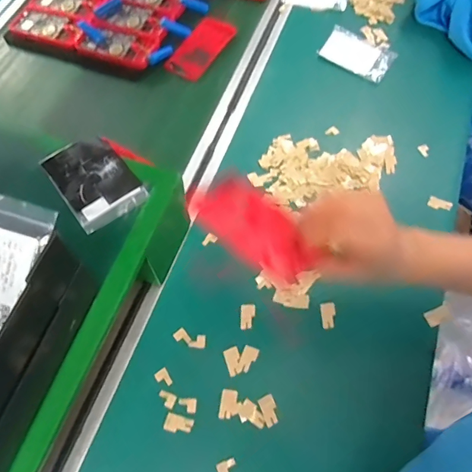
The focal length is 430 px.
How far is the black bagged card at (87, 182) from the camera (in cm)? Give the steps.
Edge pixels: (71, 143), (120, 217)
True span ≈ 9.1 cm
Span in pixels = √((120 − 71)² + (217 − 143)²) = 89 px
Distance from the camera = focal length × true span / span in pixels = 430 × 9.1 / 89 = 44.0 cm
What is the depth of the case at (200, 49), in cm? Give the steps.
Edge pixels: (223, 20), (177, 75)
True span ≈ 11.1 cm
Span in pixels = √((223 − 177)² + (75 − 20)²) = 72 px
Distance from the camera = focal length × true span / span in pixels = 430 × 11.1 / 72 = 66.3 cm
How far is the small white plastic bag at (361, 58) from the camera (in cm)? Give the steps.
Edge pixels: (326, 41), (388, 70)
True span ≈ 10.6 cm
Span in pixels = √((388 − 326)² + (70 − 41)²) = 68 px
Distance from the camera = focal length × true span / span in pixels = 430 × 10.6 / 68 = 67.0 cm
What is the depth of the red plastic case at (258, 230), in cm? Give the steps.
Edge pixels: (190, 193), (295, 282)
True span ≈ 11.7 cm
Span in pixels = √((295 − 190)² + (282 − 193)²) = 138 px
Distance from the camera = focal length × true span / span in pixels = 430 × 11.7 / 138 = 36.5 cm
